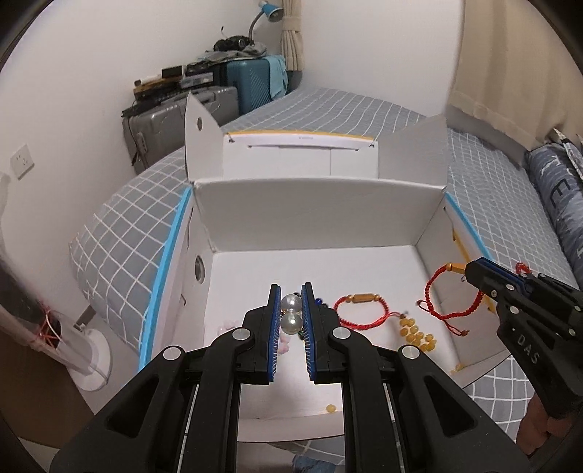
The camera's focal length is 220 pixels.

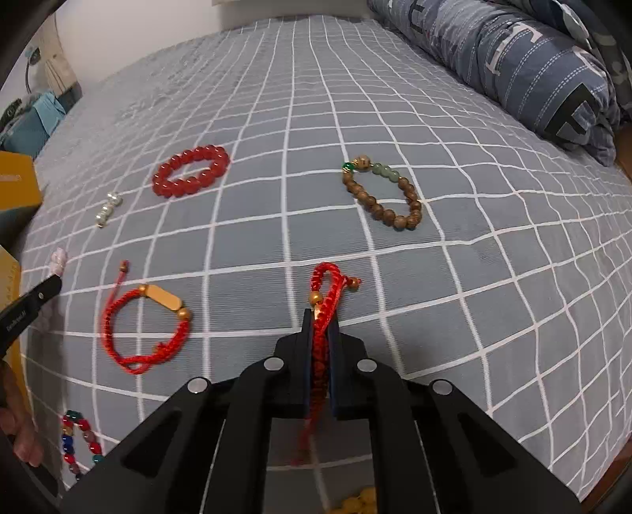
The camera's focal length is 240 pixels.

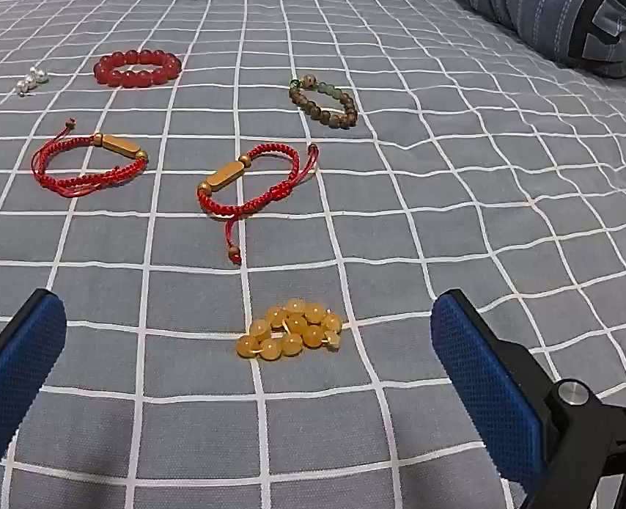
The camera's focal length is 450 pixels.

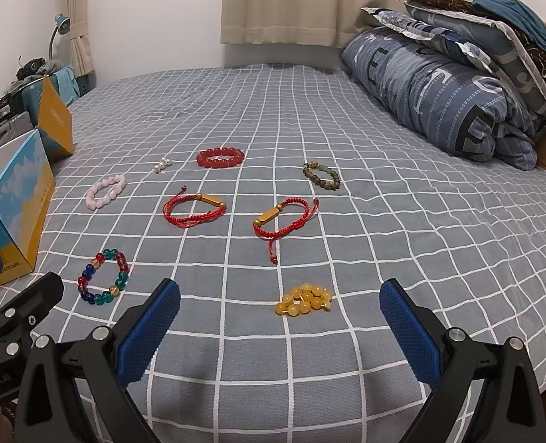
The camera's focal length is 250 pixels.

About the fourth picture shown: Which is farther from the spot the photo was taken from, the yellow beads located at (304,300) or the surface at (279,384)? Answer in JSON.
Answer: {"answer": "yellow beads located at (304,300)"}
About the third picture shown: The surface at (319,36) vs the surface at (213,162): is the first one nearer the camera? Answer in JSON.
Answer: {"answer": false}
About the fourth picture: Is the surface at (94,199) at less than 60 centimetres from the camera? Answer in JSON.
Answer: {"answer": true}
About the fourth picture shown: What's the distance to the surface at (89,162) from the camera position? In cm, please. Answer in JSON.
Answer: {"answer_cm": 39.7}
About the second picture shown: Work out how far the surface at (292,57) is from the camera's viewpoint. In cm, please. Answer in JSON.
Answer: {"answer_cm": 41.5}
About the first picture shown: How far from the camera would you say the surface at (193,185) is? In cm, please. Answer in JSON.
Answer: {"answer_cm": 22.2}
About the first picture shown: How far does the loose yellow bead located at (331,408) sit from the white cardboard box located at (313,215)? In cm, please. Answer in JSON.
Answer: {"answer_cm": 22.7}
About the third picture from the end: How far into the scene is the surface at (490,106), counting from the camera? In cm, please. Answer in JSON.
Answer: {"answer_cm": 30.0}
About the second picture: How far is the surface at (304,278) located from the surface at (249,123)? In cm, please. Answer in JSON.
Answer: {"answer_cm": 19.9}
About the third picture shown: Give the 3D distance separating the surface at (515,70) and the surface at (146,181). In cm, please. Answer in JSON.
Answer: {"answer_cm": 39.0}
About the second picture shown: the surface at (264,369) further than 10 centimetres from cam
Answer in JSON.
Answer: {"answer": false}
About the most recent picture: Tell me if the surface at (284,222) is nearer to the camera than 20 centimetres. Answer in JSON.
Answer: {"answer": false}
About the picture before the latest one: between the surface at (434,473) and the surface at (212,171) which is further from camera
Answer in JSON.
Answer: {"answer": "surface at (212,171)"}
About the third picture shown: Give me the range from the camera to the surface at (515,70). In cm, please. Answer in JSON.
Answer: {"answer_cm": 42.1}
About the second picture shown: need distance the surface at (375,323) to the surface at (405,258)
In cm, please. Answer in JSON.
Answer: {"answer_cm": 4.3}
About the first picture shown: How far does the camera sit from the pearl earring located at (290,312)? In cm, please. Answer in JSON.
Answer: {"answer_cm": 11.3}
